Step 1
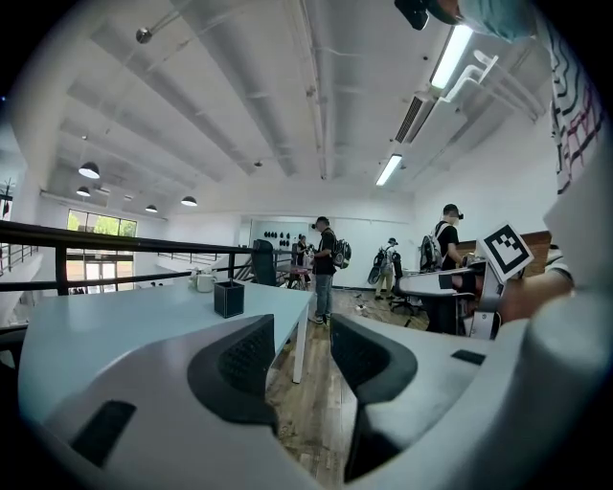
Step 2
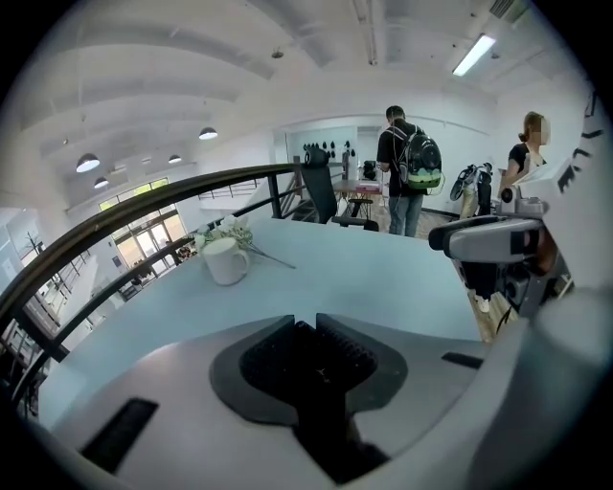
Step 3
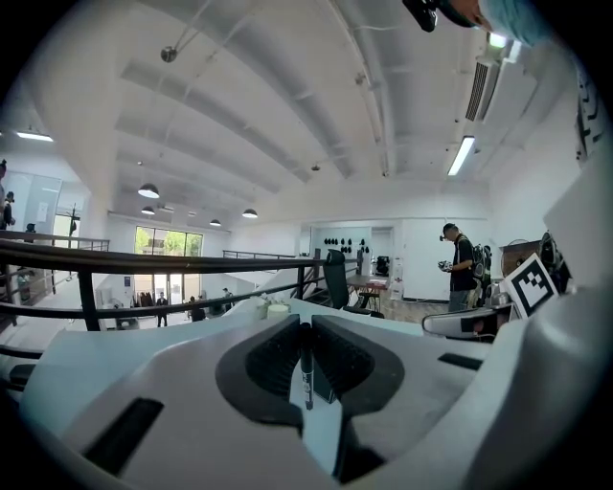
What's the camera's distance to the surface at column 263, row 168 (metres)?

Roughly 4.48m.

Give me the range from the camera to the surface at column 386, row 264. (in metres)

Roughly 5.32m.

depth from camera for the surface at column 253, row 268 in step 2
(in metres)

Roughly 0.39m.

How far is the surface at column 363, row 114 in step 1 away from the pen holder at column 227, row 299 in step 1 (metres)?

Roughly 3.44m.

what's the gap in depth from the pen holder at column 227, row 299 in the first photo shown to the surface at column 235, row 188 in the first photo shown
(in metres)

Roughly 4.87m.

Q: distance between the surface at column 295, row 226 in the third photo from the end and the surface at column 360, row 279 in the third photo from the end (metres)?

Roughly 3.77m.

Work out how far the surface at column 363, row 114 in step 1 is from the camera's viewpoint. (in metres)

Roughly 2.12m.

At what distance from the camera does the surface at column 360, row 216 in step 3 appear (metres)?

Roughly 4.45m.

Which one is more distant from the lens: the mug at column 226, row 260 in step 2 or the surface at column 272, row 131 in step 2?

The surface at column 272, row 131 in step 2.

